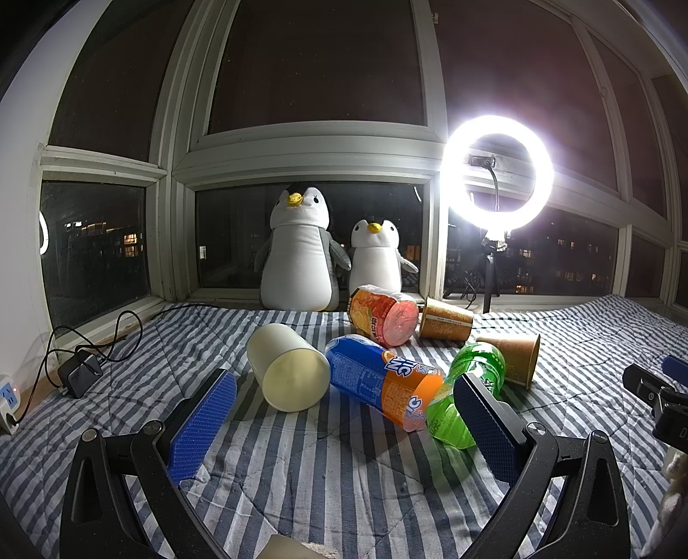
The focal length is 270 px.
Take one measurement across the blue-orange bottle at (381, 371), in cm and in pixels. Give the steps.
True size ≈ 5.7 cm
Opposite edges: (367, 404), (390, 351)
Apparent size = √((390 − 367)² + (404 − 351)²) = 58 px
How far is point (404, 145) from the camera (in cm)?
54.8
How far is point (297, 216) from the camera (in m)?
0.530
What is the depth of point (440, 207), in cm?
59.5
